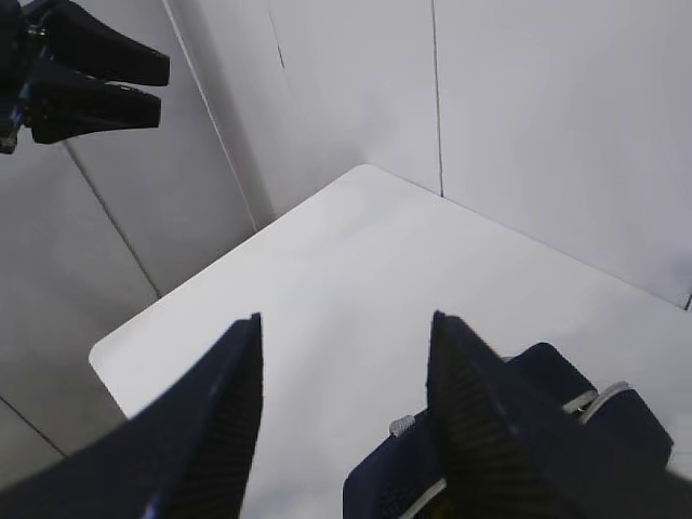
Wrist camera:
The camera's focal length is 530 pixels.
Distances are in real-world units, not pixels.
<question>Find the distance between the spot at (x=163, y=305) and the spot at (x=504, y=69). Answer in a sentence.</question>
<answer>They're about 630 millimetres apart.</answer>
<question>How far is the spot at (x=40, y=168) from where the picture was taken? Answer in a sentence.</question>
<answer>That's 1115 millimetres.</answer>
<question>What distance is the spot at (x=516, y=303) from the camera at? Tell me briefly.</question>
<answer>Looks like 759 millimetres.</answer>
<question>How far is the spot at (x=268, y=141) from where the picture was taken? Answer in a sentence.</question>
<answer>It's about 1382 millimetres away.</answer>
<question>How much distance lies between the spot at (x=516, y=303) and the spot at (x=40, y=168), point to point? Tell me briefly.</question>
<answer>980 millimetres or so.</answer>
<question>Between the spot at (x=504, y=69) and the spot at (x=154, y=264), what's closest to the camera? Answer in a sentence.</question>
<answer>The spot at (x=504, y=69) is closer to the camera.</answer>
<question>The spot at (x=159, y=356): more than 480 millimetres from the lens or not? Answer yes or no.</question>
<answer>Yes.</answer>
